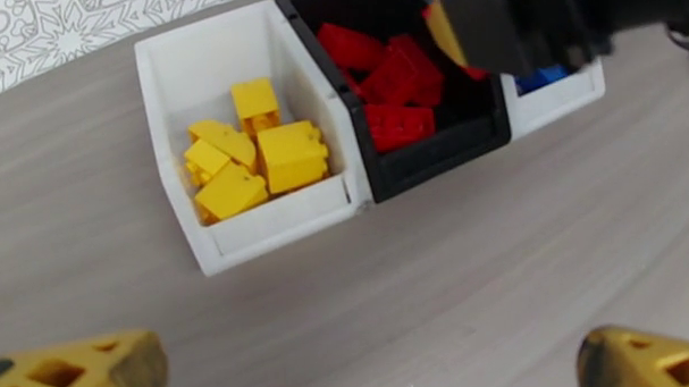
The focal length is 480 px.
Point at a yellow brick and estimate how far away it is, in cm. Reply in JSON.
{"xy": [294, 153], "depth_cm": 31.2}
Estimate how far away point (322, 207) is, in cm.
29.7
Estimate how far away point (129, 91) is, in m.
0.410
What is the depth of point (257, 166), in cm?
32.9
